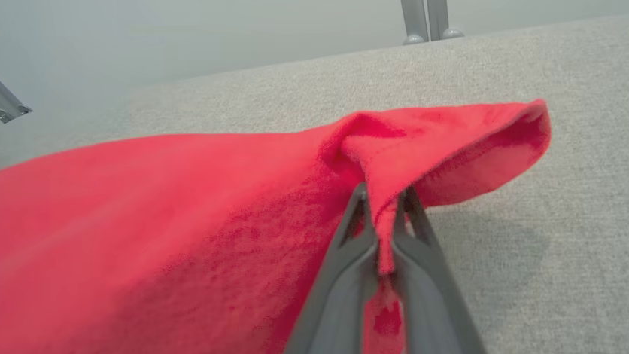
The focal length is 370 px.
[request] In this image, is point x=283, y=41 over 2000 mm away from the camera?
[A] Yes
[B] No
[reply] B
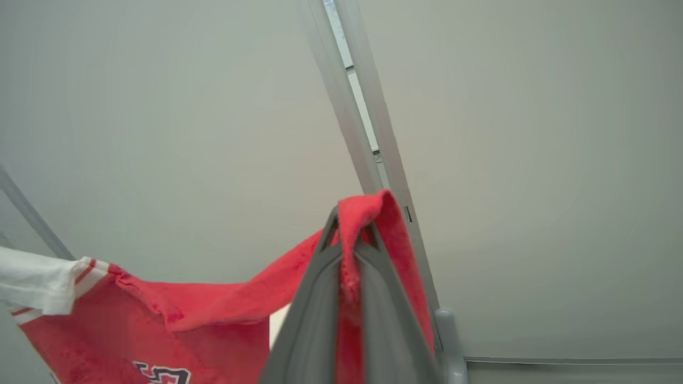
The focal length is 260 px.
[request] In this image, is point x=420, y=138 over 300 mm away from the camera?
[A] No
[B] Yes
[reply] B
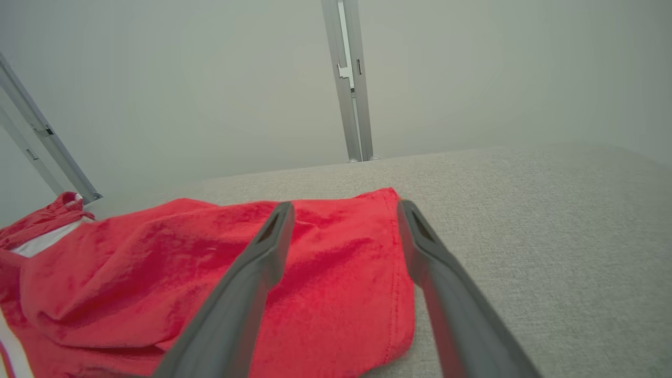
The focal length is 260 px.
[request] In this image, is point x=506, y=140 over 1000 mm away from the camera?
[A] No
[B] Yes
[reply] A
